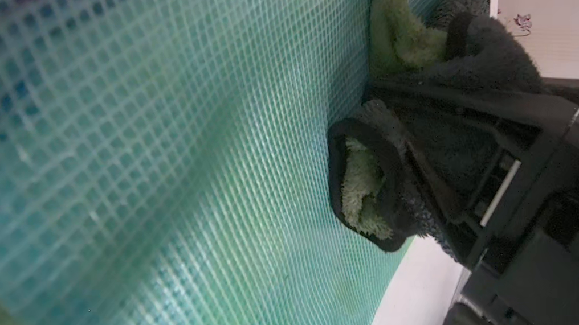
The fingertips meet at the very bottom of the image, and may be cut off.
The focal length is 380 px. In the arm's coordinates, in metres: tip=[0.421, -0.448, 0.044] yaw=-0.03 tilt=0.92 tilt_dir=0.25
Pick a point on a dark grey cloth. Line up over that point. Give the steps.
Dark grey cloth: at (478, 77)
Spot straight below the gripper: (219, 276)
Gap right in the image: about 0.096 m
Gap up in the image: about 0.047 m
Image right, in the arm's axes = (cos(yaw), sin(yaw)) = (cos(-0.03), sin(-0.03)) = (1.000, -0.030)
Image up, in the arm's axes = (-sin(yaw), cos(yaw)) = (0.030, 1.000)
Move = gap right * image right + gap up * image up = 0.096 * (1.000, -0.030) + 0.047 * (0.030, 1.000) = (0.097, 0.044) m
Goal = tip + move = (0.421, -0.448) + (0.097, 0.044) = (0.518, -0.404) m
Length of the move = sqrt(0.097^2 + 0.044^2) = 0.107 m
Lined up already (within 0.02 m)? 0.107 >= 0.02, so no
